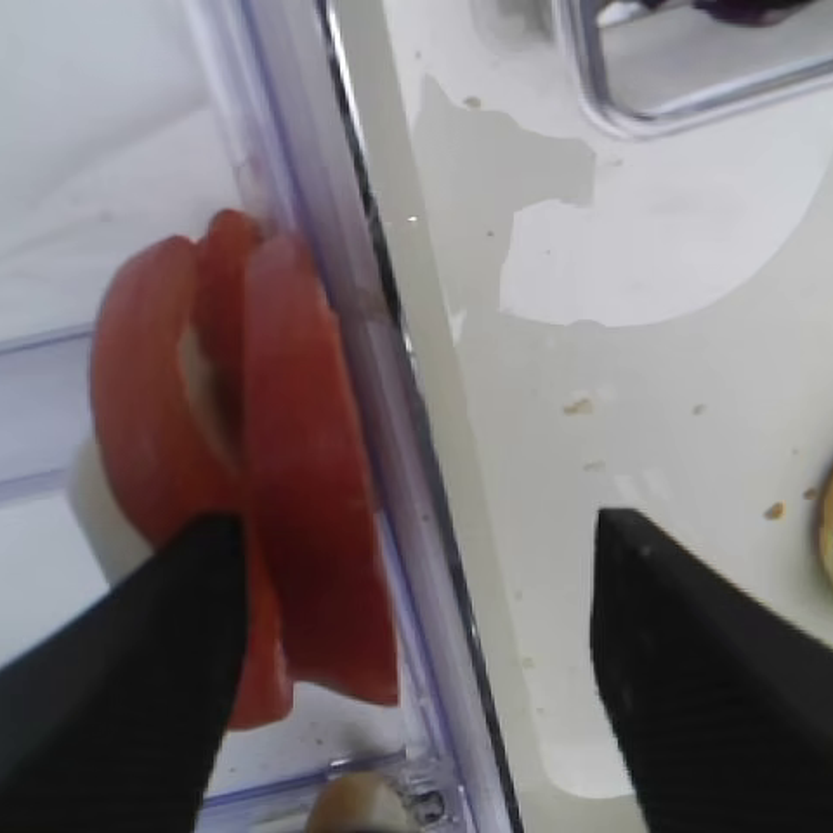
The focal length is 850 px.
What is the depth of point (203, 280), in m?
0.134
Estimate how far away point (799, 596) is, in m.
0.210
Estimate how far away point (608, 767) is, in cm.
23.4
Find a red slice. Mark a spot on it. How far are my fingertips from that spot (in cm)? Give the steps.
Where the fingertips would meet: at (420, 571), depth ≈ 12.1 cm
Red slice: at (304, 446), depth ≈ 11.2 cm
Forward = object depth - fingertip depth = 11.2 - 12.1 = -0.9 cm
Right of the fingertips ≈ -1.5 cm
Down from the fingertips ≈ -1.9 cm
Total distance = √(forward² + right² + down²) = √((-0.9)² + (-1.5)² + (-1.9)²) = 2.6 cm
